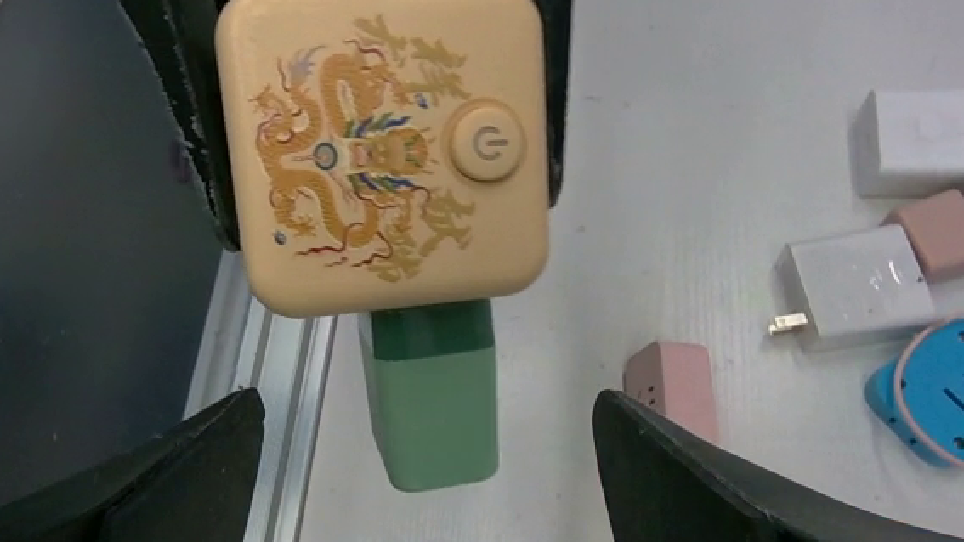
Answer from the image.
Q: From the camera's viewpoint, should the pink block @ 672,384 be moved left or right to close the sideways gap to the green plug @ 432,396?
A: left
Q: If someone said the camera shows the pink block @ 672,384 on the gripper's right, would you disagree or agree?
A: agree
Q: If a portrait-mode effect kept the foreground crisp and blurred the background, which of the pink block @ 672,384 or the green plug @ 432,396 would end up blurrier?
A: the pink block
